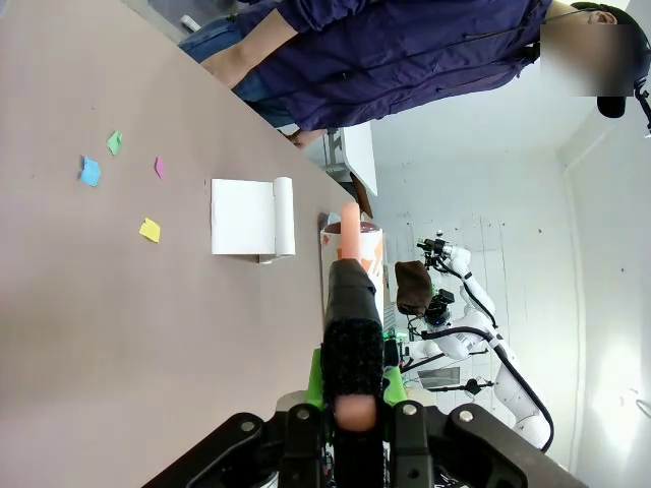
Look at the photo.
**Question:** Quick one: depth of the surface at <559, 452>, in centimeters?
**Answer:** Estimated at 299.9cm.

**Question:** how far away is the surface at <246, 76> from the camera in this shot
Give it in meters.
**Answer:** 0.698m.

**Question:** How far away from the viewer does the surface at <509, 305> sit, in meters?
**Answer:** Depth: 3.455m.

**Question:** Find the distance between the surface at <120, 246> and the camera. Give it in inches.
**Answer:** The surface at <120, 246> sits about 12.4in away.

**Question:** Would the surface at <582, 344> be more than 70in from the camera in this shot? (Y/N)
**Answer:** Y

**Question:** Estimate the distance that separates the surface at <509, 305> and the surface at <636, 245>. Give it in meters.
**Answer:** About 1.535m, straight-line.

